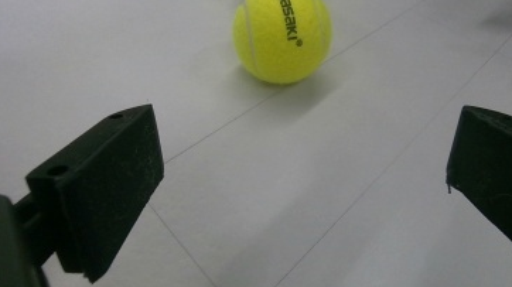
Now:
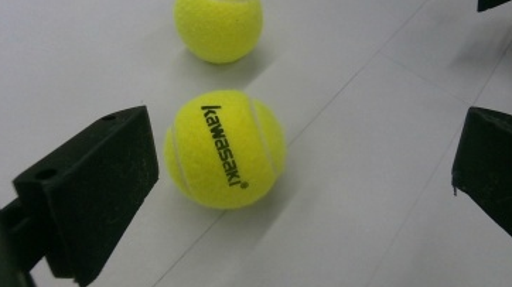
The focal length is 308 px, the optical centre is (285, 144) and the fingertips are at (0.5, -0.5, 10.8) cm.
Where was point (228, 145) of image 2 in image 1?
[290, 4]
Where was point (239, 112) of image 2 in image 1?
out of view
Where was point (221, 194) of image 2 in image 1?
[279, 48]
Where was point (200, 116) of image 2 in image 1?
out of view
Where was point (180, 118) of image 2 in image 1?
out of view
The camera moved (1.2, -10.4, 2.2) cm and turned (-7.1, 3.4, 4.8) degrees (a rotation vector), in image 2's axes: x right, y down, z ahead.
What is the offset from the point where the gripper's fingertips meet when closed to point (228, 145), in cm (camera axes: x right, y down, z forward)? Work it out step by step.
In image 1: (290, 4)
Lens distortion: small
With the camera's turn undone = (290, 4) rotated by (7.1, -3.4, -4.8) degrees = (257, -45)
Shift in y = -45 − 145 = -190 px
Pixels from centre = -45 − 144 = -189 px
Depth = (focal length × move down − pixels from centre × move ahead) ÷ shift = (308 × (-10.4) − (-189) × 2.2) ÷ (-190) = (-3203.2 − (-415.8)) ÷ (-190) = -2787.4 ÷ (-190) = 14.7 cm
Right of the camera = (x − centre x) × depth ÷ focal length = (228 − 285) × 14.7 ÷ 308 = -2.7 cm
Down from the camera = (y − centre y) × depth ÷ focal length = (145 − 144) × 14.7 ÷ 308 = 0.0 cm
From the fingertips = (right, down, depth) − fingertips = (-2.7, 0.0, 14.7) − (0.5, -0.5, 10.8) = (-3.2, 0.5, 3.9) cm
Between the fingers? no
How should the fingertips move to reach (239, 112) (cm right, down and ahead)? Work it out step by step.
In image 1: out of view, so can't triangulate
Estimated depth ≈ 15.3 cm
Right of the camera = (x − centre x) × depth ÷ focal length = (239 − 285) × 15.3 ÷ 308 = -2.3 cm
Down from the camera = (y − centre y) × depth ÷ focal length = (112 − 144) × 15.3 ÷ 308 = -1.6 cm
From the fingertips = (right, down, depth) − fingertips = (-2.3, -1.6, 15.3) − (0.5, -0.5, 10.8) = (-2.8, -1.1, 4.5) cm
Between the fingers? no
